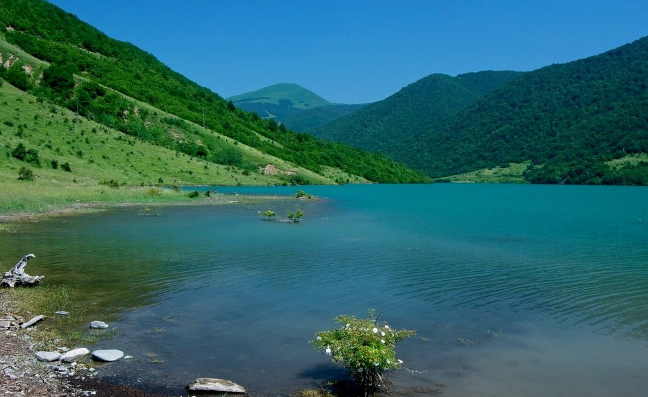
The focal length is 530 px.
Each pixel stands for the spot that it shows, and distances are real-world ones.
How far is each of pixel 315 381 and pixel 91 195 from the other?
173ft

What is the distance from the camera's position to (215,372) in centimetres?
1154

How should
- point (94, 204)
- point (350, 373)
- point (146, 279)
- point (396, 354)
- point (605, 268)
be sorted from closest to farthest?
point (350, 373)
point (396, 354)
point (146, 279)
point (605, 268)
point (94, 204)

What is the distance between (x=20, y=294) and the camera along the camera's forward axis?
17.4 m

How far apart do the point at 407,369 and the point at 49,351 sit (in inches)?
317

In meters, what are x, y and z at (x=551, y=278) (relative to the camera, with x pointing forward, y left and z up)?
(22.70, -9.91, -3.48)

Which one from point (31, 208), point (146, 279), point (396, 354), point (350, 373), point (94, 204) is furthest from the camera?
point (94, 204)

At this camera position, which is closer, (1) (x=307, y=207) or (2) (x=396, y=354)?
(2) (x=396, y=354)

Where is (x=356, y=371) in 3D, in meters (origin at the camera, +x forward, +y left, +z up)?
(10.57, -0.65, -3.47)

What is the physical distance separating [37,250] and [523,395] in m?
23.5

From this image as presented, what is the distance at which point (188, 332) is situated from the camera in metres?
14.5

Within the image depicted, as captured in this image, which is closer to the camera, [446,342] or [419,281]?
[446,342]

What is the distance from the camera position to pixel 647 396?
10.6 metres

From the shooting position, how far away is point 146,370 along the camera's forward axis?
11378 mm

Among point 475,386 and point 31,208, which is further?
point 31,208

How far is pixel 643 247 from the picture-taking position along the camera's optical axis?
1269 inches

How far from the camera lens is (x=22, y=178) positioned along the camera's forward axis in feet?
191

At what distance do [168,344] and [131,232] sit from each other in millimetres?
23146

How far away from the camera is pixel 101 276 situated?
69.6ft

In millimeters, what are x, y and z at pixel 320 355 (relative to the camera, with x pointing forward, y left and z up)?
(12847, 88, -3815)

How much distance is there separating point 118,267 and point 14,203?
25870 mm

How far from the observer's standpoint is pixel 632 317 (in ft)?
55.1

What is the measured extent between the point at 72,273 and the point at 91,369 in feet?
37.8
